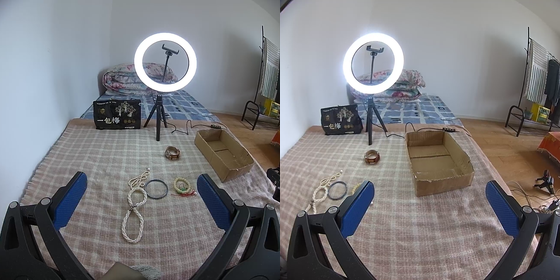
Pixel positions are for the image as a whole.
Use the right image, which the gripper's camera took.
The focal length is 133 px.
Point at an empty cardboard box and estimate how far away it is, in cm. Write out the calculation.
Pixel: (439, 159)
Endpoints: (411, 165), (466, 154)
Span in pixels = √((466 − 411)² + (165 − 154)²) = 56 px
Real span ≈ 18.7 cm
Distance from the camera = focal length × real span / span in pixels = 133 × 18.7 / 56 = 44.4 cm
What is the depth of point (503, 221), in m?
0.069
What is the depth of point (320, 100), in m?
0.670
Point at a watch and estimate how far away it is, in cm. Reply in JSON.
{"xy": [372, 156], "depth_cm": 45.6}
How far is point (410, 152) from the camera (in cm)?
49.4
